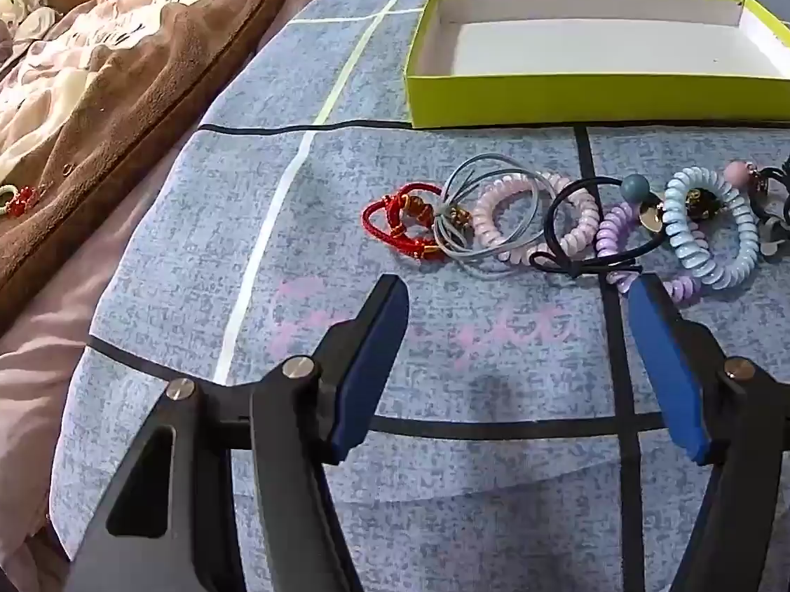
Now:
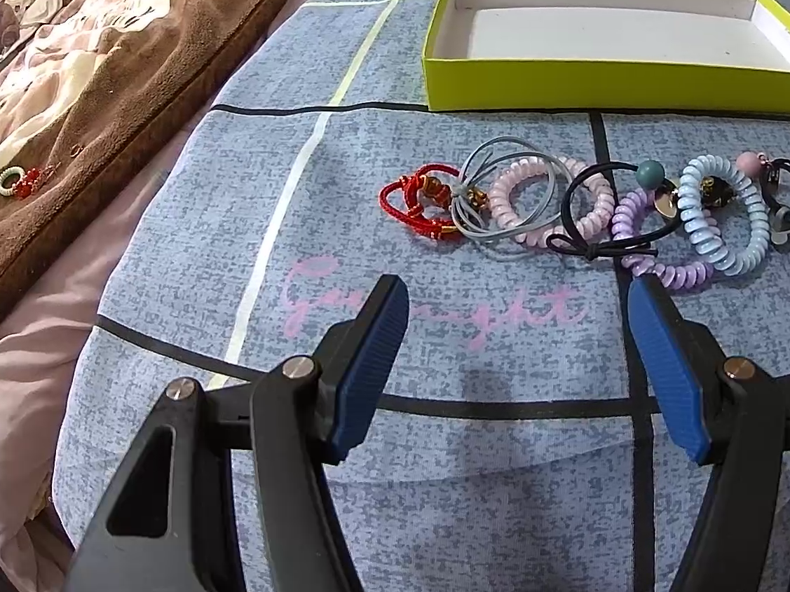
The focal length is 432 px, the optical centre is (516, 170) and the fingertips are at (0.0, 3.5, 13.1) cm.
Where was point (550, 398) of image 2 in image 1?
[535, 418]
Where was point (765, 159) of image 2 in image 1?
[753, 168]
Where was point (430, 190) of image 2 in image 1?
[413, 210]
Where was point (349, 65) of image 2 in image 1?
[334, 83]
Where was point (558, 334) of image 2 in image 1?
[543, 353]
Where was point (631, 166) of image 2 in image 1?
[616, 180]
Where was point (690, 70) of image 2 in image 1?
[676, 80]
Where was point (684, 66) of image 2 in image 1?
[670, 76]
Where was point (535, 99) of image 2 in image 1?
[519, 114]
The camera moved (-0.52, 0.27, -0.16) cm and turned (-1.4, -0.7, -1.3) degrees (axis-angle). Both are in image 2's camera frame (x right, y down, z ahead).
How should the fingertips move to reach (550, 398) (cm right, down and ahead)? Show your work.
In image 1: (535, 418)
Lens distortion: too large to triangulate
Depth ~ 12.9 cm
Right of the camera ~ 1.1 cm
Down from the camera ~ 7.6 cm
Offset = (right, down, depth) - fingertips = (1.1, 7.6, 12.9) - (0.0, 3.5, 13.1) = (1.1, 4.1, -0.2) cm
Between the fingers? no
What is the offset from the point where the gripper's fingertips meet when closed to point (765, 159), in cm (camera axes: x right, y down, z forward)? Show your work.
In image 1: (753, 168)
Lens distortion: too large to triangulate
Depth ~ 19.6 cm
Right of the camera ~ 12.8 cm
Down from the camera ~ -0.6 cm
Offset = (right, down, depth) - fingertips = (12.8, -0.6, 19.6) - (0.0, 3.5, 13.1) = (12.8, -4.1, 6.5) cm
Between the fingers? no
